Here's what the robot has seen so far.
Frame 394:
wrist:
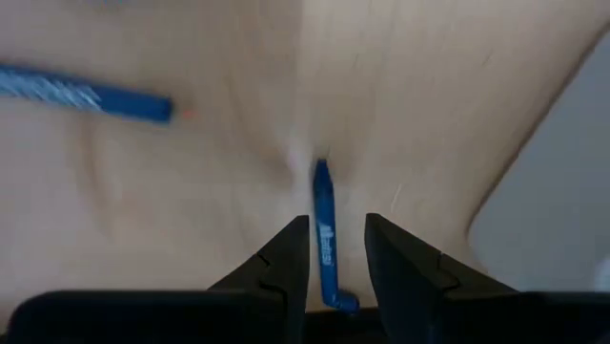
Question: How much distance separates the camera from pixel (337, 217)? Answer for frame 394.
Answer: Close to 13.4 cm.

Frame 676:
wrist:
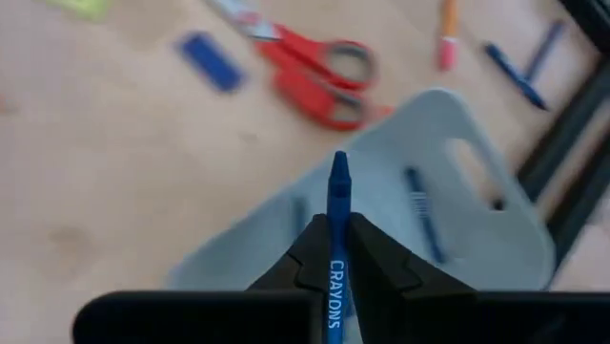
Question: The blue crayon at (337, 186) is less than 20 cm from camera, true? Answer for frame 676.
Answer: Yes.

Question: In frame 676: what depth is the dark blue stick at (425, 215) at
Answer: I'd estimate 26.2 cm.

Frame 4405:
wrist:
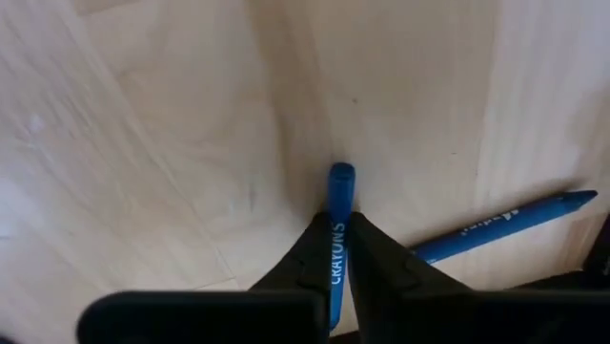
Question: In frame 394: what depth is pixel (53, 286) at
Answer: I'd estimate 12.4 cm.

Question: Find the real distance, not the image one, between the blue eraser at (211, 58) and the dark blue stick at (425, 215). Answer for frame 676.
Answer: About 21.4 cm.

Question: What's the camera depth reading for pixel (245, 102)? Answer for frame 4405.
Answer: I'd say 7.9 cm.

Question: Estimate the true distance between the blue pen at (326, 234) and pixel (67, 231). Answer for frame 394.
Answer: Roughly 9.9 cm in a straight line.

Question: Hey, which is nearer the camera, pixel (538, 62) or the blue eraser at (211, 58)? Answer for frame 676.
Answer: The blue eraser at (211, 58), it seems.

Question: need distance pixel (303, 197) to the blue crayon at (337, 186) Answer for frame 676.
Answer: The distance is about 13.9 cm.

